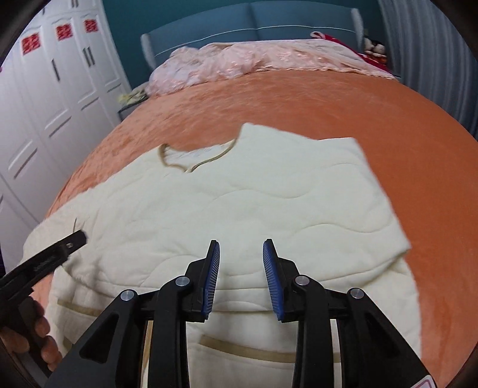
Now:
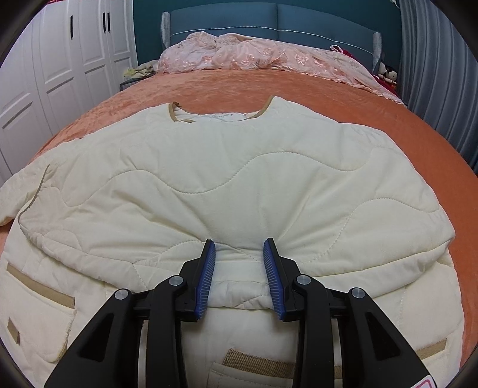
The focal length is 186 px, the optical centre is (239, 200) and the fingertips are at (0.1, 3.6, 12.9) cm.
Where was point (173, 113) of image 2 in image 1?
[163, 156]
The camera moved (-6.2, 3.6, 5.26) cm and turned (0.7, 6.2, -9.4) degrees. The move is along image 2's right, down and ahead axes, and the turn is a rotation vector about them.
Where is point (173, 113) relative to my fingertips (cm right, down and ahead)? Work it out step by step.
Match in image 1: (163, 156)
Lens distortion: too large to triangulate
Depth by eye ≈ 26.9 cm
Right of the camera ≈ -10.9 cm
Down from the camera ≈ -14.4 cm
Offset = (right, down, depth) - fingertips = (-10.9, -14.4, 26.9) - (0.1, 3.6, 12.9) = (-11.0, -18.0, 14.0) cm
If I closed now, would that point be between the fingertips? no
